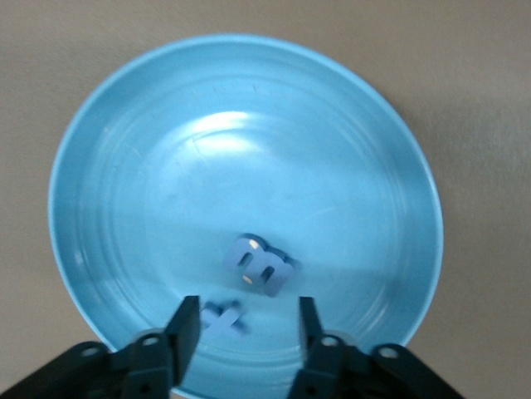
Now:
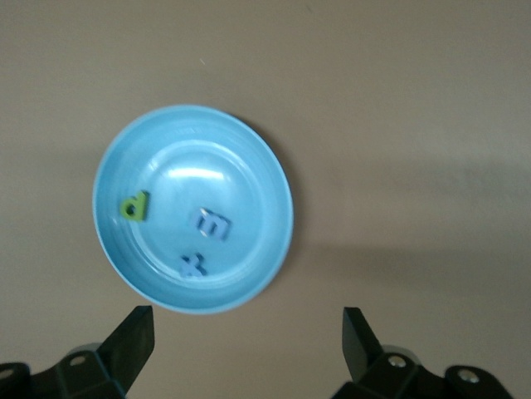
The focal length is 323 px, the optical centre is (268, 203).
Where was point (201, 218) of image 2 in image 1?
[246, 253]
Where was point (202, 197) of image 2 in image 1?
[252, 215]
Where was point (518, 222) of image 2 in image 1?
out of view
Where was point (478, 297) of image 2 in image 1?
out of view
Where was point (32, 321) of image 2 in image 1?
out of view
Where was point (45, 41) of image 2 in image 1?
out of view
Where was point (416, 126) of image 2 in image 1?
out of view
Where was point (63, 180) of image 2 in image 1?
out of view
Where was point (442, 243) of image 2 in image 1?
out of view
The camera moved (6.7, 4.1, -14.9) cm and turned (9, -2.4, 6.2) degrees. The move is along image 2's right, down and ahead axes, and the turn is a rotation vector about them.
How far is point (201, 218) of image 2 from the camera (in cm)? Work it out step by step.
Same point in image 1: (246, 253)
Lens distortion: small
Without the rotation = (246, 253) rotated by (-9, 2.4, -6.2) degrees = (268, 308)
Parallax in y = 308 - 218 = 90 px
Pixels from centre = 308 - 203 = 105 px
Depth = (focal length × move down - pixels from centre × move ahead) / parallax = (323 × 4.1 - 105 × (-14.9)) / 90 = (1324.3 - (-1564.5)) / 90 = 2888.8 / 90 = 32.1 cm
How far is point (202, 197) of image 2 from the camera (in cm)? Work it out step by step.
Same point in image 1: (252, 215)
Lens distortion: small
Without the rotation = (252, 215) rotated by (-9, 2.4, -6.2) degrees = (270, 267)
Parallax in y = 267 - 197 = 70 px
Pixels from centre = 267 - 203 = 64 px
Depth = (focal length × move down - pixels from centre × move ahead) / parallax = (323 × 4.1 - 64 × (-14.9)) / 70 = (1324.3 - (-953.6)) / 70 = 2277.9 / 70 = 32.5 cm
